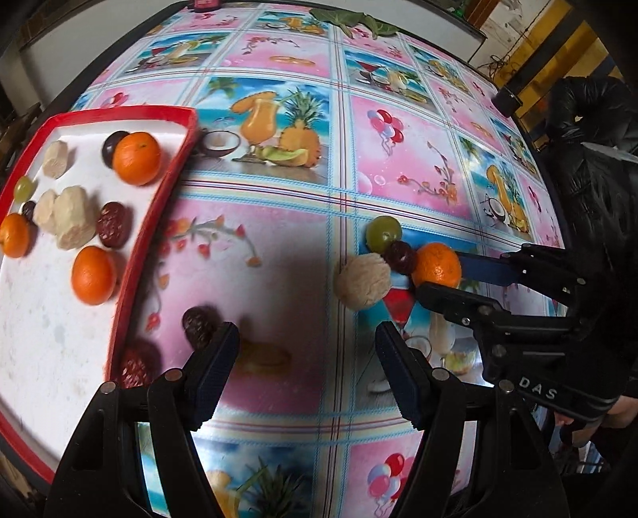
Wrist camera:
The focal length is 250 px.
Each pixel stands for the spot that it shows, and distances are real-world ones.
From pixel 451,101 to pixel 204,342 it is 432 millimetres.
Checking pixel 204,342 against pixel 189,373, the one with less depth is pixel 189,373.
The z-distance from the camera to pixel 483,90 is 351 millimetres.
